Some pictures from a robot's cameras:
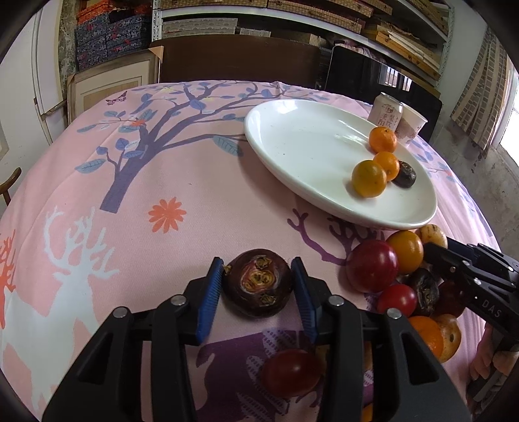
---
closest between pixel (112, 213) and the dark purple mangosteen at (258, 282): The dark purple mangosteen at (258, 282)
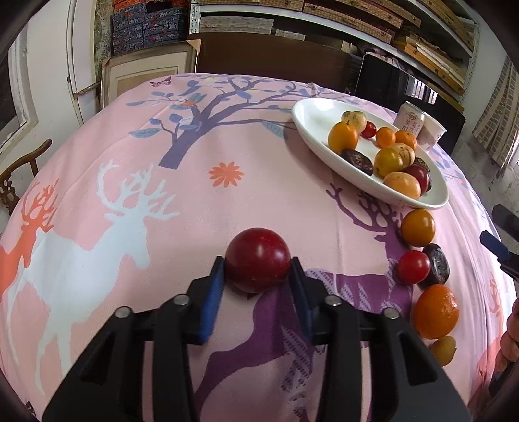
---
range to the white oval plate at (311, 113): 26.5 cm
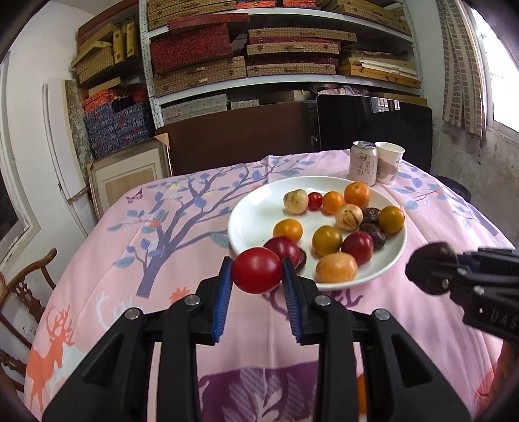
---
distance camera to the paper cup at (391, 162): 34.7 cm
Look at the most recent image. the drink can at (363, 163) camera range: 36.1 cm
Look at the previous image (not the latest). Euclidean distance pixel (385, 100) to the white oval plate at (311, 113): 261.2 cm
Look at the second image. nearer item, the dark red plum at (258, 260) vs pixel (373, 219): The dark red plum at (258, 260)
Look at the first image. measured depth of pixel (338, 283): 12.9 cm
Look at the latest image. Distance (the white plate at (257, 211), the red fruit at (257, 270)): 22.4 cm
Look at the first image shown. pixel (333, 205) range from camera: 13.0 cm
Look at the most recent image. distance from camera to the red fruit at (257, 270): 10.8 cm
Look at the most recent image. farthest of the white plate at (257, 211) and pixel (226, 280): The white plate at (257, 211)
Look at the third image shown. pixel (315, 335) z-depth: 6.5 cm
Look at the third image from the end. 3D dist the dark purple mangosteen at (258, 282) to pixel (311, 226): 7.7 cm
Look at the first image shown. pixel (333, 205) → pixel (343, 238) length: 4.1 cm
